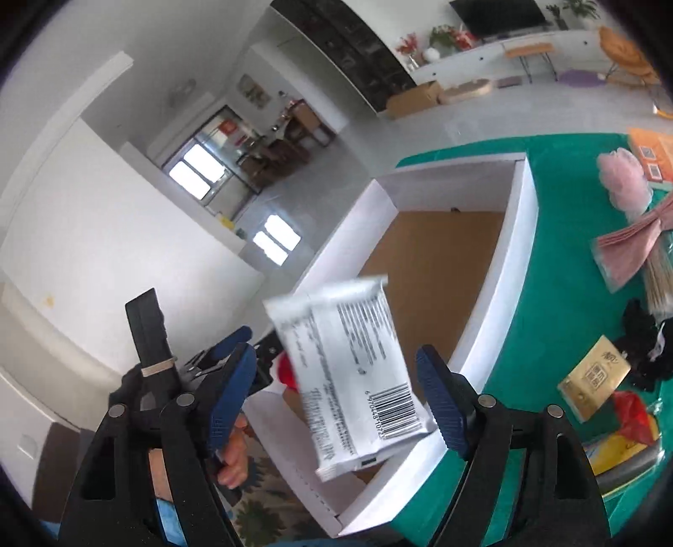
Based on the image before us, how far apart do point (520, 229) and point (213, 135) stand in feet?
18.552

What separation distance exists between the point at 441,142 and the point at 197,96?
175.85 inches

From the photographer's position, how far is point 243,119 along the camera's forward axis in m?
4.586

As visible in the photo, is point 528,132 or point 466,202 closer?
point 466,202

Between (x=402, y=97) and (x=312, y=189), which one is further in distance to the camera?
(x=312, y=189)

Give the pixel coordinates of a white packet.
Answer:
(353, 378)

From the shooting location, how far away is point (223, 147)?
4.515 meters

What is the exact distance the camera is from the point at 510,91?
57.33 inches

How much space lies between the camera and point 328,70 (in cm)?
313.1

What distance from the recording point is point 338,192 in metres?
2.432

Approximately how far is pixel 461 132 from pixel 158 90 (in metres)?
4.433

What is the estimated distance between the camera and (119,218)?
5.316ft

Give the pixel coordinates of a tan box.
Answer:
(594,378)

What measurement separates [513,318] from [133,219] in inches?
97.84

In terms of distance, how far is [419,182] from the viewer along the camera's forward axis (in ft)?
1.372

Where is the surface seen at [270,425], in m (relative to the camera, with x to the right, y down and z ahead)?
(-0.097, 0.229, 0.351)

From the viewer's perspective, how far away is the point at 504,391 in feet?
0.715

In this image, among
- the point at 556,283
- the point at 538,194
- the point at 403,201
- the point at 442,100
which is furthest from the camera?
the point at 442,100

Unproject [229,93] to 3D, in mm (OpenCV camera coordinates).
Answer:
(-2134, -3809, 4062)
